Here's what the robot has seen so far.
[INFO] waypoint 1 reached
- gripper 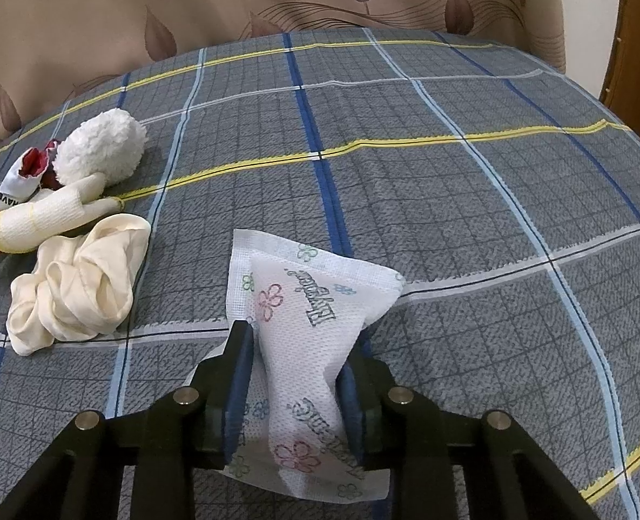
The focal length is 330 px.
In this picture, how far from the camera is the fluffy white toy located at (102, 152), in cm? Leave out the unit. 17.2
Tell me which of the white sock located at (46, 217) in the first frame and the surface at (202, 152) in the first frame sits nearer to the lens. white sock located at (46, 217) in the first frame
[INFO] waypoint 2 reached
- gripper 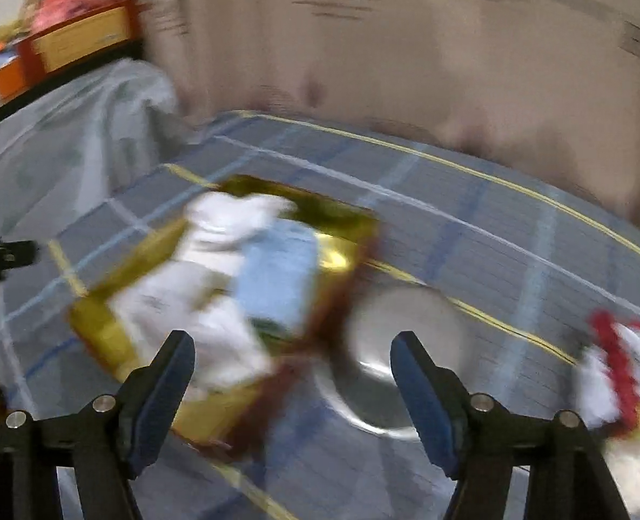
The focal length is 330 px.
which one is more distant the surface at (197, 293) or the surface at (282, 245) surface at (282, 245)
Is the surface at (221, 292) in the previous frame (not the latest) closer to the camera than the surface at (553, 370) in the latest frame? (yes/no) yes
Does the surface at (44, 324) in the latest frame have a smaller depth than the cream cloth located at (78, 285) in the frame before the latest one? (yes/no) no
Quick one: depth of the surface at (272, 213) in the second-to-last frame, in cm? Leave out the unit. 17.4
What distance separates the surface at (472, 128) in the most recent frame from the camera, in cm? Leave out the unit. 41.3
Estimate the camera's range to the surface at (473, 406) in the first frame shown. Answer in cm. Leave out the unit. 10.5
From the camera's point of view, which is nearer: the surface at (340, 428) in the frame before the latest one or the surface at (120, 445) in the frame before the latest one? surface at (120, 445) in the frame before the latest one
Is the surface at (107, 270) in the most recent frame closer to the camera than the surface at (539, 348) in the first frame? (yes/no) no
